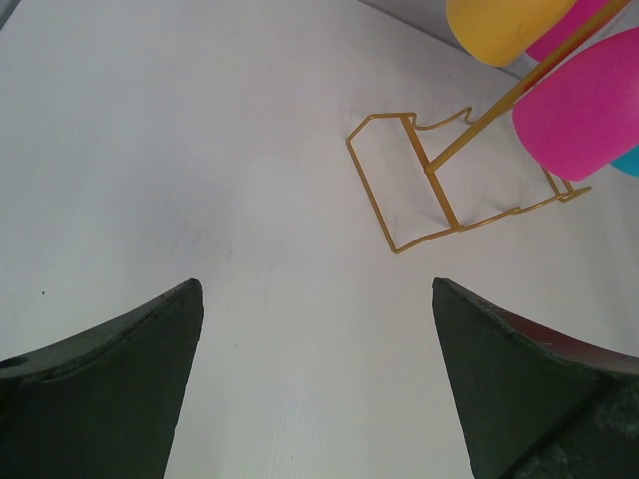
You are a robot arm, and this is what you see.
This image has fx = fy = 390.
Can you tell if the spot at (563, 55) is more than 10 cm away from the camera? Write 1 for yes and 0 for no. 1
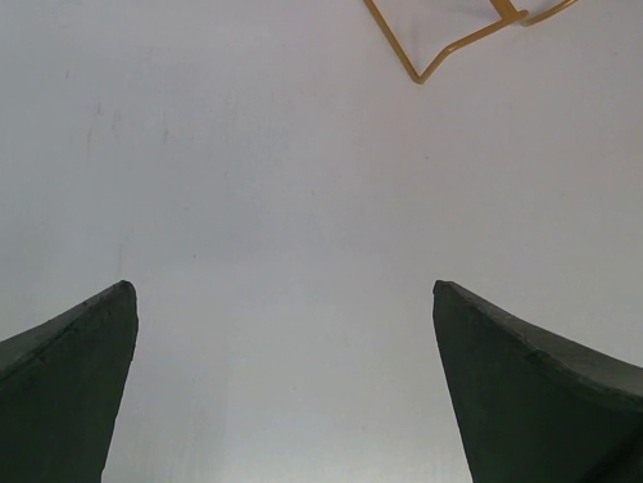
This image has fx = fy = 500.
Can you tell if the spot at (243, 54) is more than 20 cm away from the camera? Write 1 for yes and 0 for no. 1
